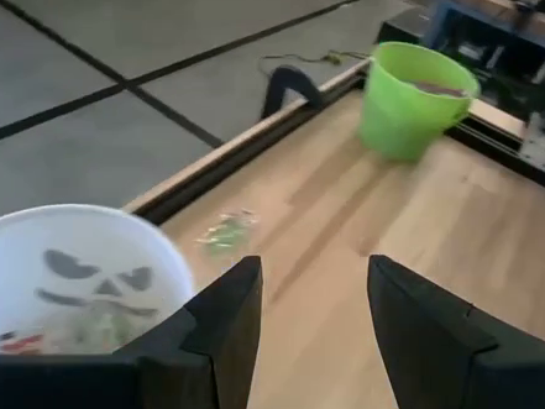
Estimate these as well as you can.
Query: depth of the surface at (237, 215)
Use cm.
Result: Roughly 43.3 centimetres.
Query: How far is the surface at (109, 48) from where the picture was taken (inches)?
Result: Roughly 92.2 inches.
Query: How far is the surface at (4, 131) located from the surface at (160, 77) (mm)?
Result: Roughly 837 millimetres.
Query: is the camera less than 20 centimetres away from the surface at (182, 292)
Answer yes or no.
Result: No.
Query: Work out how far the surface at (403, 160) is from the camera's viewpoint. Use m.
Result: Roughly 0.561 metres.
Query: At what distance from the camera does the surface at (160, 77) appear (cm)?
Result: Roughly 223.3 centimetres.
